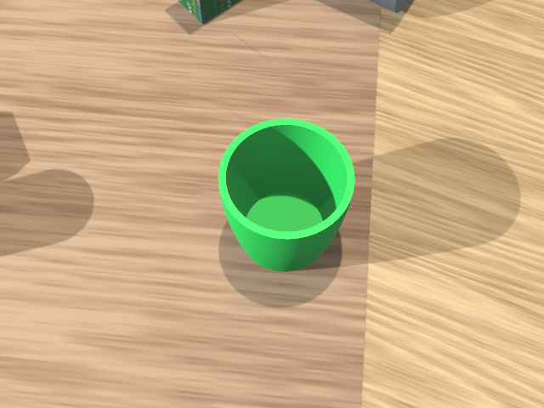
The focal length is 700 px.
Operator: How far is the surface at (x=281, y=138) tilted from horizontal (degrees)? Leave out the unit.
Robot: 87
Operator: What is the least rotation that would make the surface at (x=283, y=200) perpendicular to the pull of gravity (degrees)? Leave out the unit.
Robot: 0
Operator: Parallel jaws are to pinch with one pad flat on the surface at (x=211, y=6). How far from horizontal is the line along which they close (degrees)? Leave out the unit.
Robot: 0
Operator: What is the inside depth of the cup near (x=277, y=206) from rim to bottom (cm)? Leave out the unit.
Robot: 5.0
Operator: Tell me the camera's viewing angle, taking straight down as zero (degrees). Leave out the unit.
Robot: 26
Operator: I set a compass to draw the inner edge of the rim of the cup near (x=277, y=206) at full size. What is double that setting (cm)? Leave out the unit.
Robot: 4.8
